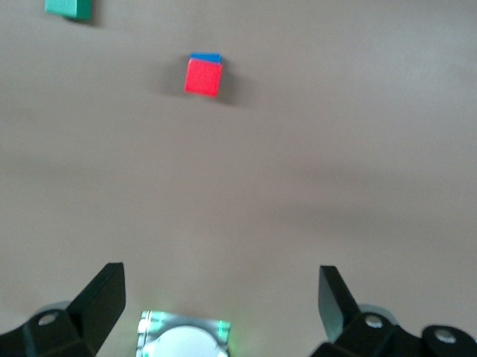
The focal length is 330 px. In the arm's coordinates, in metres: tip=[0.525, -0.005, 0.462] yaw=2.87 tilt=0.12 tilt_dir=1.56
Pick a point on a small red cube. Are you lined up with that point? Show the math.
Small red cube: at (204, 76)
Going straight down, the gripper lands at: (231, 128)
Gap right in the image ≈ -0.039 m
Gap up in the image ≈ 0.094 m
Image right, in the arm's axes = (cos(yaw), sin(yaw)) = (cos(2.87), sin(2.87)) = (-0.963, 0.268)
Image up, in the arm's axes = (-sin(yaw), cos(yaw)) = (-0.268, -0.963)
Move = gap right × image right + gap up × image up = -0.039 × (-0.963, 0.268) + 0.094 × (-0.268, -0.963) = (0.012, -0.101) m
Target = tip + move = (0.525, -0.005) + (0.012, -0.101) = (0.537, -0.106) m
Distance to move = √(0.012² + (-0.101)²) = 0.102 m
Lined up (within 0.02 m)? 0.102 ≥ 0.02, so no
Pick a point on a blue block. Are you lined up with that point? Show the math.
Blue block: at (215, 57)
Going straight down, the gripper lands at: (231, 128)
Gap right in the image ≈ -0.022 m
Gap up in the image ≈ 0.125 m
Image right, in the arm's axes = (cos(yaw), sin(yaw)) = (cos(2.87), sin(2.87)) = (-0.963, 0.268)
Image up, in the arm's axes = (-sin(yaw), cos(yaw)) = (-0.268, -0.963)
Move = gap right × image right + gap up × image up = -0.022 × (-0.963, 0.268) + 0.125 × (-0.268, -0.963) = (-0.012, -0.126) m
Target = tip + move = (0.525, -0.005) + (-0.012, -0.126) = (0.513, -0.131) m
Distance to move = √((-0.012)² + (-0.126)²) = 0.127 m
Lined up (within 0.02 m)? 0.127 ≥ 0.02, so no
